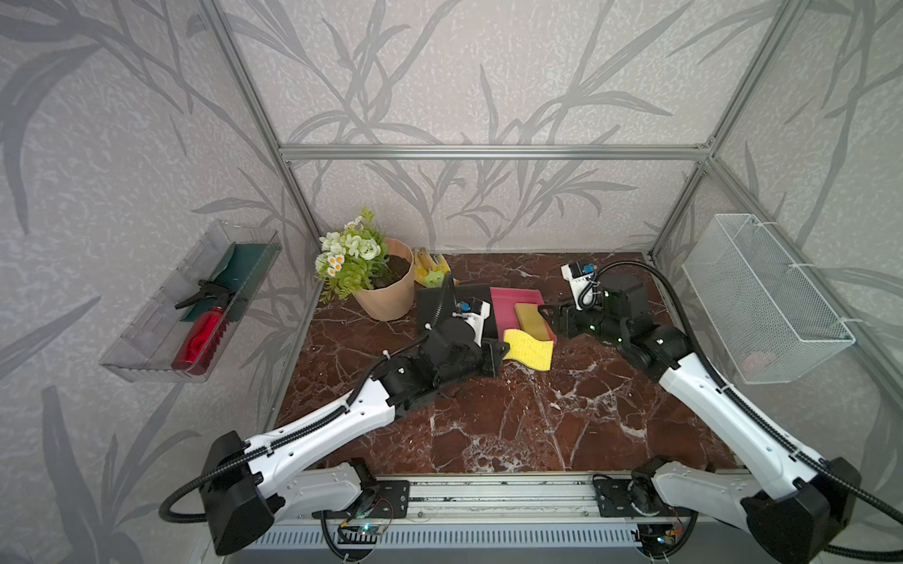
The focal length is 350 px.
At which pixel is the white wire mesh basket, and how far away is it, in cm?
(782, 332), 61.9 cm
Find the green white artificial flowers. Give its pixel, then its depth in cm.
(349, 258), 81.3 cm
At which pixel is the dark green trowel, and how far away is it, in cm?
(244, 262), 76.0 cm
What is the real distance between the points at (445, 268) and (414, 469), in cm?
61.4
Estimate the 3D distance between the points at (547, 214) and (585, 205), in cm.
12.2
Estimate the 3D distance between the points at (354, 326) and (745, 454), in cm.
93.0
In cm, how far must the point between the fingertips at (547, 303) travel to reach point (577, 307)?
10.5
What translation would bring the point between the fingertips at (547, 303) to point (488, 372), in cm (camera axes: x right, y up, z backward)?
-13.2, -11.6, 12.4
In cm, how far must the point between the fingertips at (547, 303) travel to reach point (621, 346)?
22.1
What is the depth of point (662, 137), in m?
0.951
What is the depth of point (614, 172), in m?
1.041
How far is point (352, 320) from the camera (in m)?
1.051
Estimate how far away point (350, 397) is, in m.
0.487
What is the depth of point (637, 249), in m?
1.261
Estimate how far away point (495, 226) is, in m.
1.191
